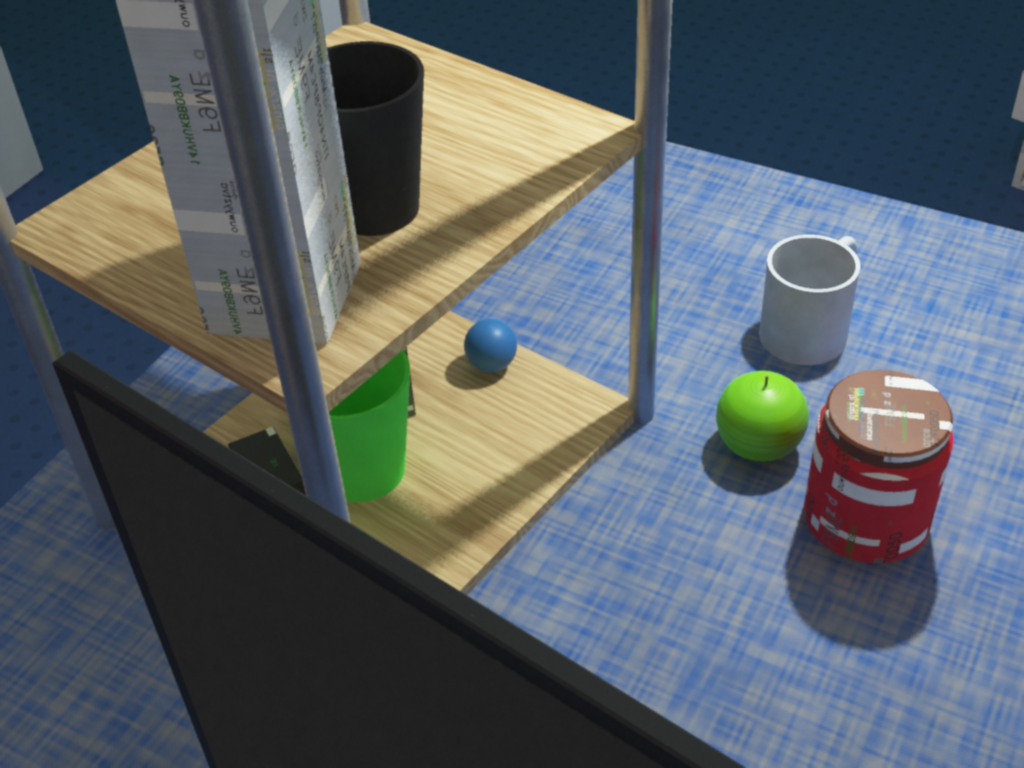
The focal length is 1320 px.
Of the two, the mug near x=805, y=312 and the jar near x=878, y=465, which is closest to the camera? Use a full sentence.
Depth-wise, of the mug near x=805, y=312 and the jar near x=878, y=465, the nearer is the jar.
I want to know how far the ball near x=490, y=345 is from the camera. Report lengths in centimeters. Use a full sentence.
The estimated depth of the ball near x=490, y=345 from the camera is 103.2 centimetres.
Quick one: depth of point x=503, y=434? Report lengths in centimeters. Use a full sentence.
The depth of point x=503, y=434 is 101.1 centimetres.
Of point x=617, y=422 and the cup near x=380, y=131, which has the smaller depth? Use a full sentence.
Of the cup near x=380, y=131 and point x=617, y=422, the one nearer the lens is the cup near x=380, y=131.
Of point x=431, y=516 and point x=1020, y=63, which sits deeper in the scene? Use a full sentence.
Depth comparison of point x=431, y=516 and point x=1020, y=63: the farther is point x=1020, y=63.
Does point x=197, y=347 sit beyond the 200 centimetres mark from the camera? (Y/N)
N
